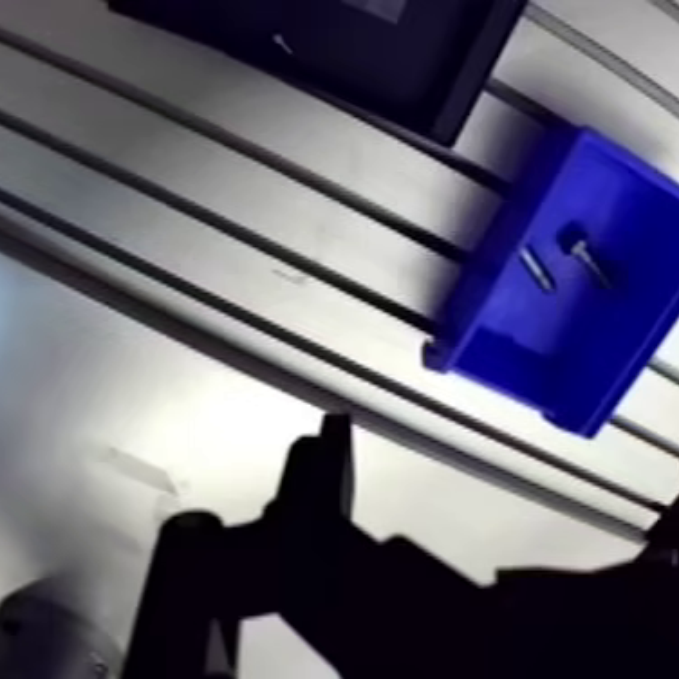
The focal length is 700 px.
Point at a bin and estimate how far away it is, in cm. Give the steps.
Pixel: (506, 362)
Edge pixels: (486, 235), (666, 335)
Size in pixels = sqrt((666 - 486)**2 + (335 - 235)**2) = 206 px
Actual size ~ 11.6 cm
Depth = focal length * actual size / size in pixels = 700 * 11.6 / 206 = 39.4 cm
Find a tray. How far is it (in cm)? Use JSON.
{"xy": [360, 37], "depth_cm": 35.6}
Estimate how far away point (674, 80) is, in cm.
36.8
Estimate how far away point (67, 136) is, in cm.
38.3
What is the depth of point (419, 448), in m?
0.473
